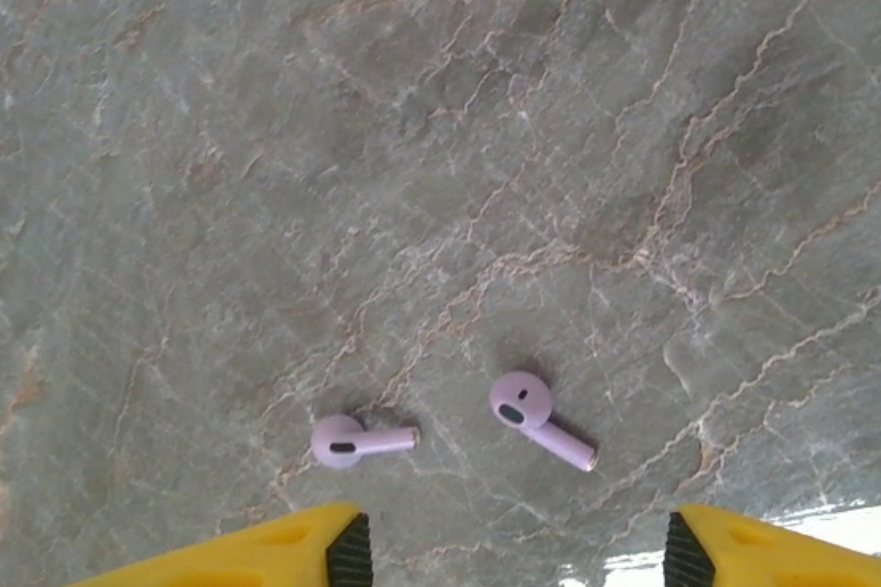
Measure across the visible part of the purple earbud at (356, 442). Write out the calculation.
Actual span ≈ 3.0 cm
Edge pixels: (312, 442), (417, 442)
Apparent span = 417 − 312 = 105 px
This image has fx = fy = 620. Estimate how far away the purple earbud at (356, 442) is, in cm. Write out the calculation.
Distance = focal length × actual span / apparent span = 620 × 3.0 / 105 = 17.7 cm
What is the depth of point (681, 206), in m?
0.136
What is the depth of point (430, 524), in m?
0.188
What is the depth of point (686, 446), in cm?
15.2
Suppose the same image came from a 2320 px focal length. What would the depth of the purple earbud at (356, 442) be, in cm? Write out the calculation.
Distance = focal length × actual span / apparent span = 2320 × 3.0 / 105 = 66.3 cm
